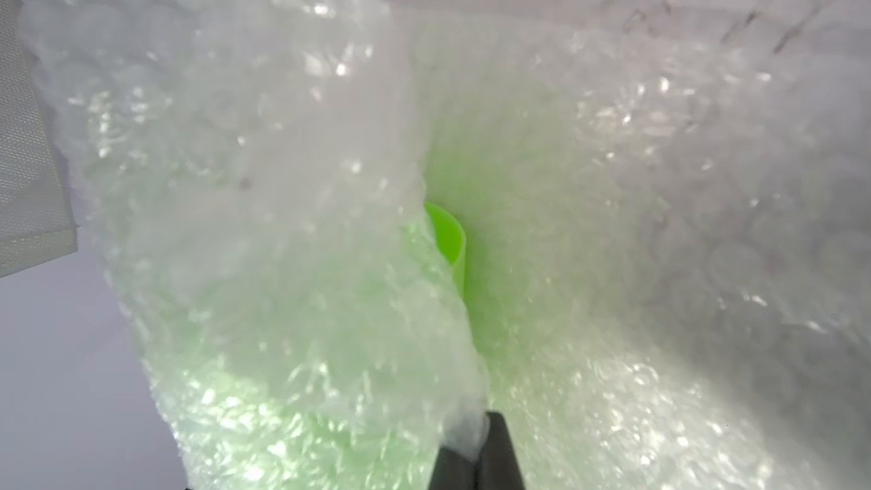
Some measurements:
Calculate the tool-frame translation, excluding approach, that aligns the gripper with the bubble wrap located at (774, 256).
Right: 5.6 cm, up: 4.3 cm

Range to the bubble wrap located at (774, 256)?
Roughly 7.9 cm

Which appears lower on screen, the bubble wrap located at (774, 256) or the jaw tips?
The jaw tips

